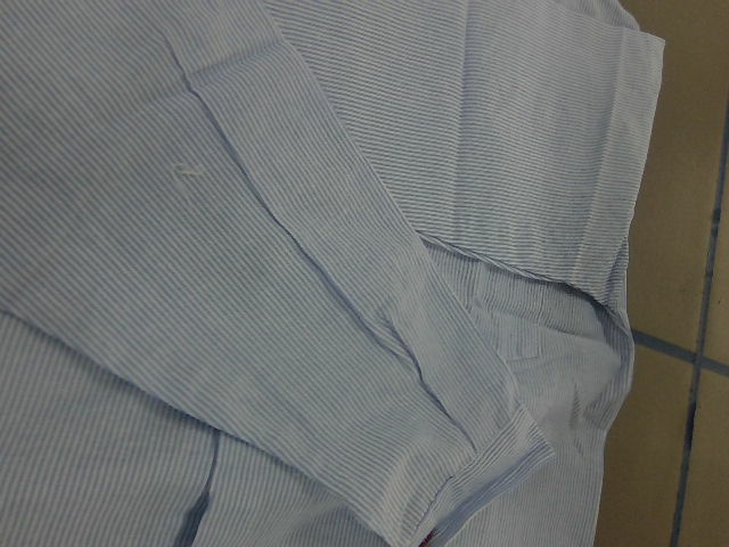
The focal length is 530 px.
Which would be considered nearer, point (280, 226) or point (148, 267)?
point (148, 267)

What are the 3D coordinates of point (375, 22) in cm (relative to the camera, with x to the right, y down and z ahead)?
(0.6, -14.1, 29.4)

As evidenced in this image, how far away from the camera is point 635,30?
0.412 metres

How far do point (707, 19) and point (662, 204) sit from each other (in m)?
0.188

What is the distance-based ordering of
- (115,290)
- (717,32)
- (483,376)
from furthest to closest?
(717,32)
(483,376)
(115,290)

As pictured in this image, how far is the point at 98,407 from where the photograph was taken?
0.219 m

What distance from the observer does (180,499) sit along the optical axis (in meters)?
0.230

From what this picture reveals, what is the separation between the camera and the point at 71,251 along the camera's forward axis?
0.704ft

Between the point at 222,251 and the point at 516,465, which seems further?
the point at 516,465

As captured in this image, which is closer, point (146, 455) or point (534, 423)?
point (146, 455)

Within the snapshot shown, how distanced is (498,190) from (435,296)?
8.3 cm

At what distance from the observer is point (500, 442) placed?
0.306 meters

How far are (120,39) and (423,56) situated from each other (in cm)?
16.5

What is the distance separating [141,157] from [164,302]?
0.208 ft

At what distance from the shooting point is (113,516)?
0.719ft

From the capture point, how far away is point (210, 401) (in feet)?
0.768

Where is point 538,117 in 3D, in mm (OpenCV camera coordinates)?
(116, -107, 356)

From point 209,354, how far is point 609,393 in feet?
0.908

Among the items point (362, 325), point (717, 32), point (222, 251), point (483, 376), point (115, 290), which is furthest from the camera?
point (717, 32)

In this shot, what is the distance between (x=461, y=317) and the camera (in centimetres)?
30.8

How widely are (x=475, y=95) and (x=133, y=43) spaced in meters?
0.195

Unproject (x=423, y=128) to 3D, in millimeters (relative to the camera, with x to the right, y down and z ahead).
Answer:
(34, -86, 308)

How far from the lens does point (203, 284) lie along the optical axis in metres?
0.240
